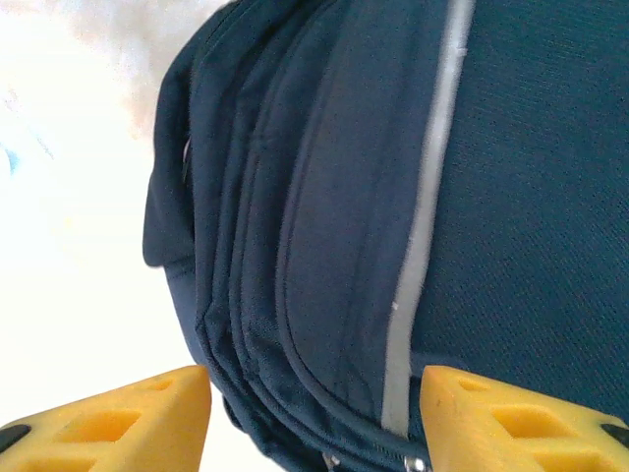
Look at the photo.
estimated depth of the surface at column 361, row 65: 18 centimeters.
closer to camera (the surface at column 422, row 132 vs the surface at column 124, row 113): The surface at column 422, row 132.
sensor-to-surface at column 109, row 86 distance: 26 centimeters.
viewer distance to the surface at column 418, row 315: 15 centimeters.
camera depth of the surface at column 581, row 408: 7 centimeters.
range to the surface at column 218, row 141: 18 centimeters.
